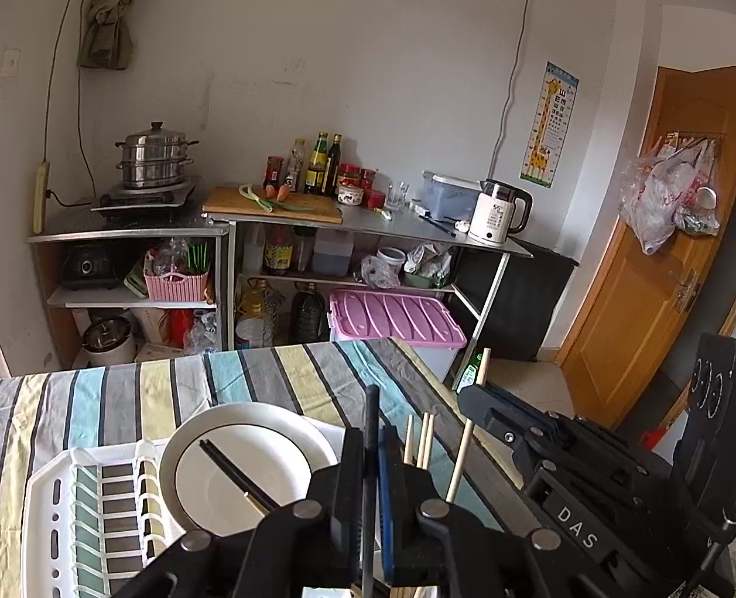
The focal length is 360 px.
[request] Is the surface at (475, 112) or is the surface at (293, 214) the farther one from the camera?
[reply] The surface at (475, 112).
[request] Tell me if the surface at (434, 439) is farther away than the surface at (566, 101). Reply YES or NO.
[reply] NO.
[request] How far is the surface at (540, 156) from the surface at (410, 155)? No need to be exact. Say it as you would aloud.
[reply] Seventy-three centimetres.
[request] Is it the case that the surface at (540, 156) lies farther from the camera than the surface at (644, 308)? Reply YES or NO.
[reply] YES.
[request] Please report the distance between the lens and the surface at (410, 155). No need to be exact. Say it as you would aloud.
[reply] One hundred fifty centimetres.
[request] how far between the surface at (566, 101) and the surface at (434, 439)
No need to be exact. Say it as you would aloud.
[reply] One hundred ninety-one centimetres.
